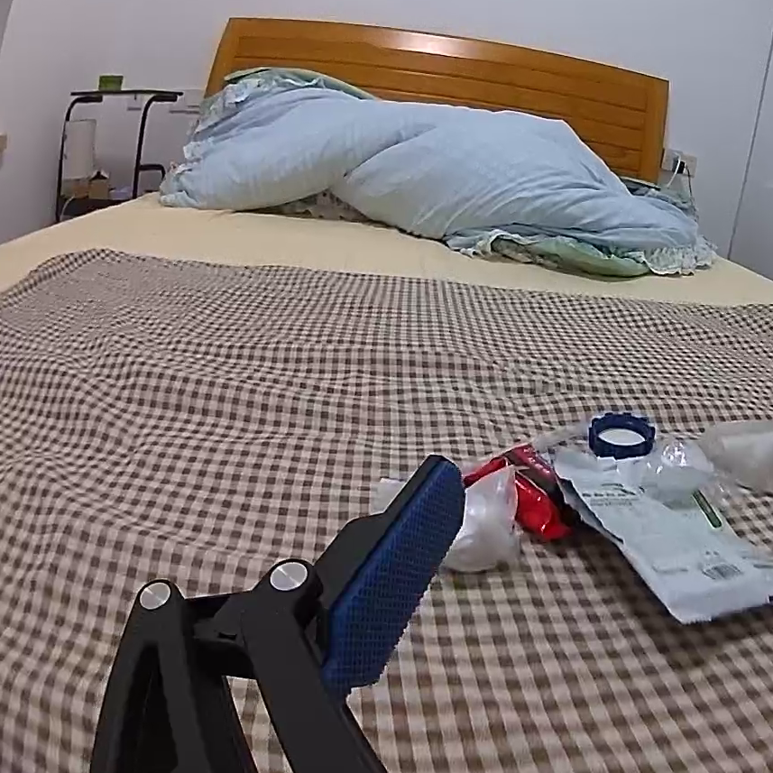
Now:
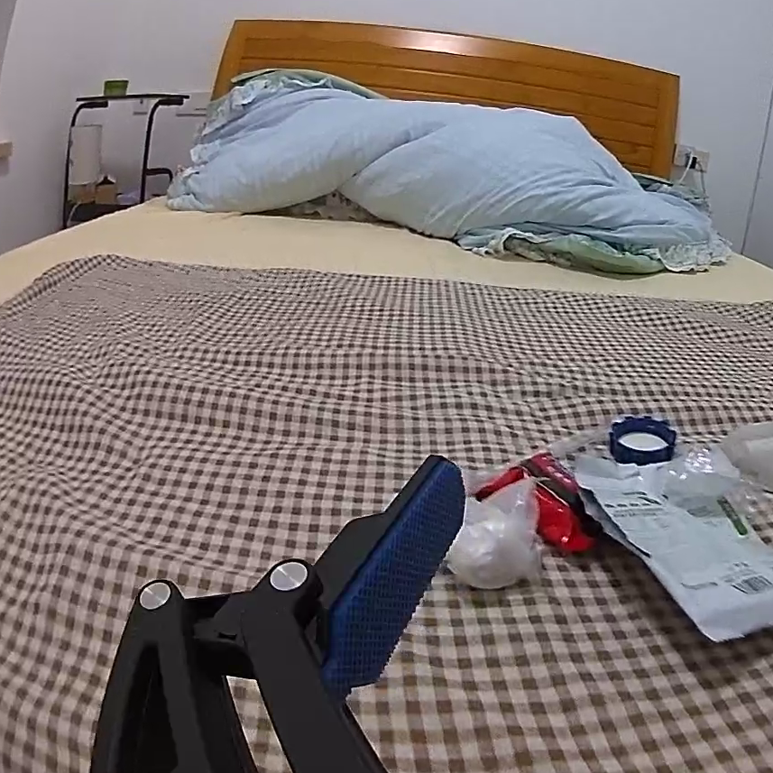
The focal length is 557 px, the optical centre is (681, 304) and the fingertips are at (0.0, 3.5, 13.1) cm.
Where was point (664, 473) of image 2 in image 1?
[641, 467]
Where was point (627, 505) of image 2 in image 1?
[603, 495]
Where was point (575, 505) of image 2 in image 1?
[553, 494]
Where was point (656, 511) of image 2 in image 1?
[631, 501]
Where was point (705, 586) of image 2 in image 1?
[676, 572]
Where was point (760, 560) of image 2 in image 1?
[731, 550]
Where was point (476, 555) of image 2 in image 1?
[457, 539]
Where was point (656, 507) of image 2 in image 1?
[631, 497]
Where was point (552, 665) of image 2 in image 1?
[528, 644]
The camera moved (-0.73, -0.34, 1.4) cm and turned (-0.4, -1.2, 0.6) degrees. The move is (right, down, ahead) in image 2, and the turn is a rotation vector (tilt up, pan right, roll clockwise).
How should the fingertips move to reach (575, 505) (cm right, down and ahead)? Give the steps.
In image 1: (553, 494)
Lens distortion: small
With the camera's turn undone = (553, 494) rotated by (0.4, 1.2, -0.6) degrees = (567, 490)
Disparity in y = 490 - 505 = -15 px
Pixels from centre = 490 - 304 = 186 px
Depth = (focal length × move down - pixels from centre × move ahead) / disparity = (557 × (-0.34) - 186 × 1.4) / (-15) = (-189.38 - 260.4) / (-15) = -449.78 / (-15) = 30.0 cm
Right of the camera ≈ -6.1 cm
Down from the camera ≈ 11.5 cm
From the fingertips = (right, down, depth) - fingertips = (-6.1, 11.5, 30.0) - (0.0, 3.5, 13.1) = (-6.1, 8.0, 16.9) cm
Between the fingers? no
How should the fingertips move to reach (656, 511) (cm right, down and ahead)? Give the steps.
In image 1: (631, 501)
Lens distortion: too large to triangulate
Estimated depth ≈ 30.3 cm
Right of the camera ≈ -1.5 cm
Down from the camera ≈ 11.9 cm
From the fingertips = (right, down, depth) - fingertips = (-1.5, 11.9, 30.3) - (0.0, 3.5, 13.1) = (-1.5, 8.4, 17.2) cm
Between the fingers? no
